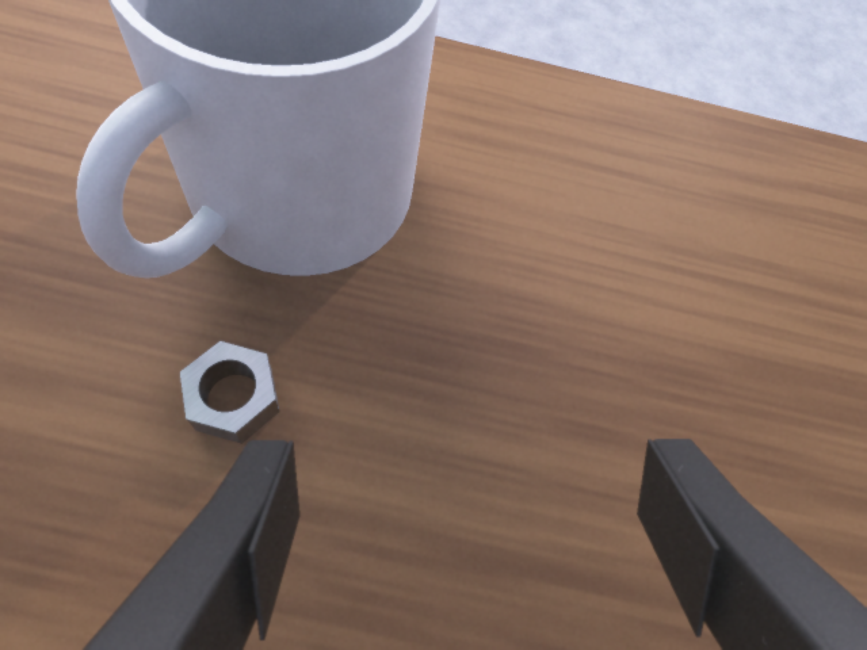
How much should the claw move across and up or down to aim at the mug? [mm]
Left: 49 millimetres, then up: 73 millimetres.
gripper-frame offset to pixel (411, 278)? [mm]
Left: 15 millimetres, then up: 17 millimetres, then forward: 97 millimetres.
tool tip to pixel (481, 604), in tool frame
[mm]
Right: 6 millimetres, then down: 59 millimetres, then forward: 21 millimetres.
